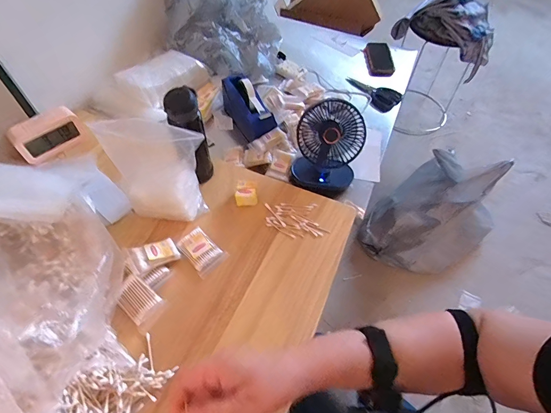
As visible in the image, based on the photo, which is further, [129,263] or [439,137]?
[439,137]

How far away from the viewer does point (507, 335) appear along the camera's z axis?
33.8 centimetres

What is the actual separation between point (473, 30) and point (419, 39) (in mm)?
208

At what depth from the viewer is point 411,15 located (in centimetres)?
138.2

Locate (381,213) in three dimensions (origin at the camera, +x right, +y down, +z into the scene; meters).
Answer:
(0.394, 0.027, 1.215)

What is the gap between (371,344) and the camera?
0.342 m

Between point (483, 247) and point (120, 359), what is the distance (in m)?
1.276

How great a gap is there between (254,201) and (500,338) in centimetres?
48.4

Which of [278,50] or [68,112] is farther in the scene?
[278,50]

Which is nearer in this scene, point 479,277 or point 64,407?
point 64,407

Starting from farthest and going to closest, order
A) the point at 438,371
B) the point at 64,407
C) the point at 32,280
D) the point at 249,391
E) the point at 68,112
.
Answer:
the point at 68,112 > the point at 32,280 > the point at 64,407 > the point at 438,371 > the point at 249,391

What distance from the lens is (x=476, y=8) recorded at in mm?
1311

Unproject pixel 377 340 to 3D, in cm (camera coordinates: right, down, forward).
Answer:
(10.6, 14.0, 34.2)

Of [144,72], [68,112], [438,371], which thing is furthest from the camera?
[144,72]

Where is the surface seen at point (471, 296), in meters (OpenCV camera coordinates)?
(0.703, 0.321, 1.165)

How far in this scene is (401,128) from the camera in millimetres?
1652

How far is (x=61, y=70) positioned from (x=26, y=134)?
5.361 ft

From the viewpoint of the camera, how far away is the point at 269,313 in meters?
0.570

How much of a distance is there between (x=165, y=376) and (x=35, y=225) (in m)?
0.326

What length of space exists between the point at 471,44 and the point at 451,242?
811 mm

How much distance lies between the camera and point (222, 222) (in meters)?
0.691

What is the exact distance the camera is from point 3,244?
58.4 cm

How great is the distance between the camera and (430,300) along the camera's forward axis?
116.2cm
